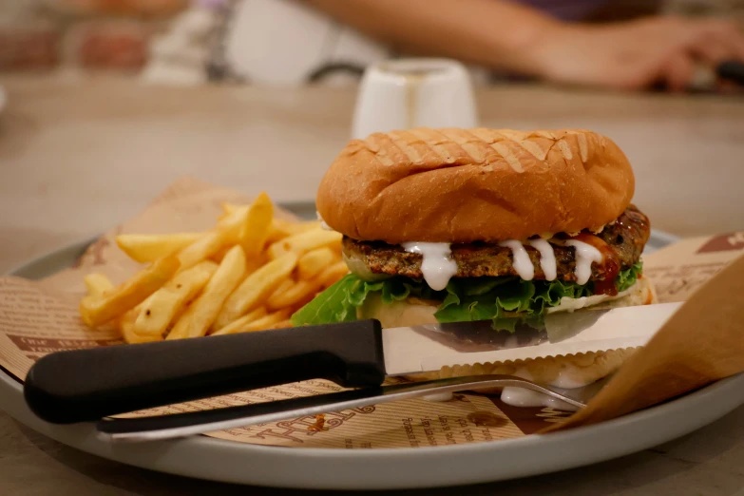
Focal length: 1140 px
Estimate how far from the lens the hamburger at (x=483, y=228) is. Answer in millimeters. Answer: 395mm
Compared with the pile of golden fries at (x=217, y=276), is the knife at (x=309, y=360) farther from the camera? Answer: no
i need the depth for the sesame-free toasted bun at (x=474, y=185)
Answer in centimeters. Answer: 39.3cm
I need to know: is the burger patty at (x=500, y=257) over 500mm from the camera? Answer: no
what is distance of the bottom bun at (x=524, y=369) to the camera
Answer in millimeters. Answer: 402mm
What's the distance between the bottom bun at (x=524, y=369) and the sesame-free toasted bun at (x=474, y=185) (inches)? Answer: 2.6in
